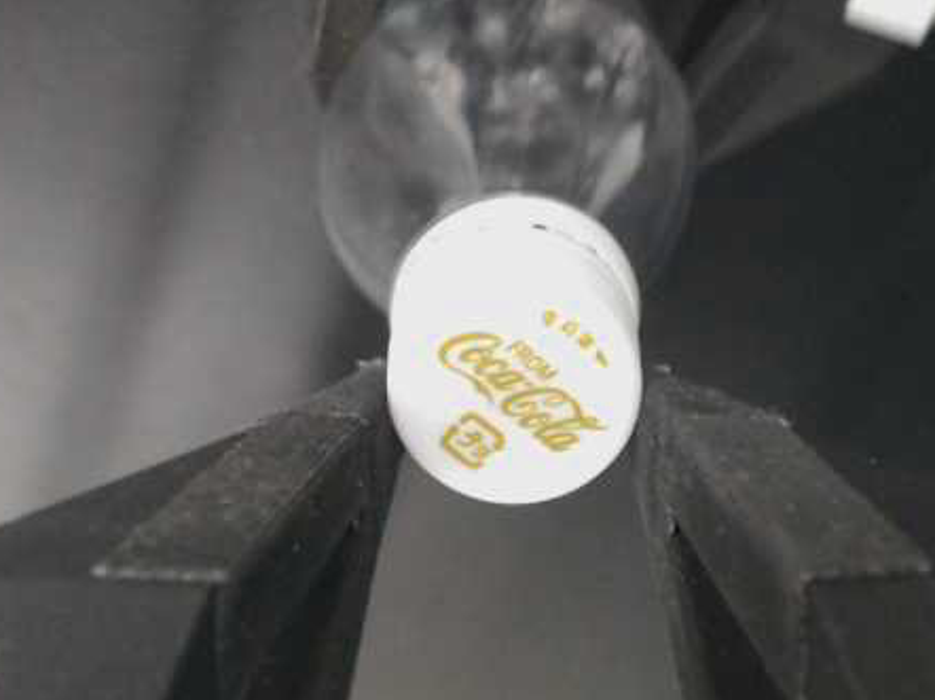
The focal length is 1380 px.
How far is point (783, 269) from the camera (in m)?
0.380
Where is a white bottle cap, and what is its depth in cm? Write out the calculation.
Location: (515, 381)
Edge pixels: (514, 195), (514, 502)
Size in the image = 502 - 195 = 307 px
Physical size ≈ 4.1 cm
Depth = focal length · physical size / size in the image = 1380 · 4.1 / 307 = 18.4 cm
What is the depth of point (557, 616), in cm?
42.7
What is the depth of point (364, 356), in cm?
39.0
